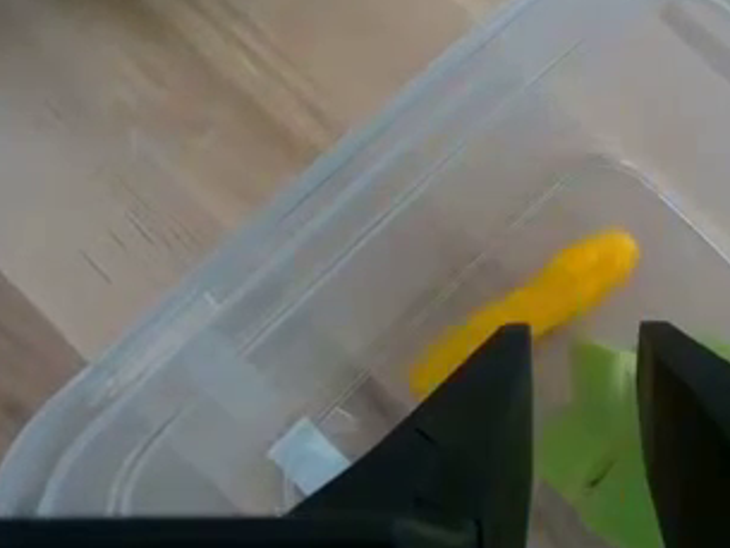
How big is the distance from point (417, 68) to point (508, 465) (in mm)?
161

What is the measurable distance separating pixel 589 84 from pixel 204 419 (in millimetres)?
135

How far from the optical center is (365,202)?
0.21 metres

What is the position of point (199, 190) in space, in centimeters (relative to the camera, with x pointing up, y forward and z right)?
(2.2, 21.0, -4.1)

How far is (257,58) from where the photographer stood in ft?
0.71

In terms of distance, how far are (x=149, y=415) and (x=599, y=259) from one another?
0.12 m

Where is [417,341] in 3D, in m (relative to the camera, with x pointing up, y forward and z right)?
(-0.017, 0.200, 0.014)

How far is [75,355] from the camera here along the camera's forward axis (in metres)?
0.20

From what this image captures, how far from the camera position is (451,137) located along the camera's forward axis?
21.1cm

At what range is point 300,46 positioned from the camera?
21.7 cm

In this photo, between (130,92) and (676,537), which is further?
(130,92)

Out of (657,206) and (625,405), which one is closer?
(625,405)

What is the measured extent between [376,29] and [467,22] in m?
0.03

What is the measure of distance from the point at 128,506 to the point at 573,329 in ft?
0.37

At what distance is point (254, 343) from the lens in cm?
20.2

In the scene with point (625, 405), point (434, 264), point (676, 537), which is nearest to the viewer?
point (676, 537)

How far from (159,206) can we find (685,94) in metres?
0.15

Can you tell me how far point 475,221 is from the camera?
0.676ft

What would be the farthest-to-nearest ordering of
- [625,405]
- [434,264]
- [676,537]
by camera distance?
[434,264] > [625,405] > [676,537]

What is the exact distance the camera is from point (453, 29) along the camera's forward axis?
0.715ft

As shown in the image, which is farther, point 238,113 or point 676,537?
point 238,113

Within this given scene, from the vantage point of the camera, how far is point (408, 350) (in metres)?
0.20

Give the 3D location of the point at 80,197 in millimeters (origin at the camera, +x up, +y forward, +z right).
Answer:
(20, 210, -69)
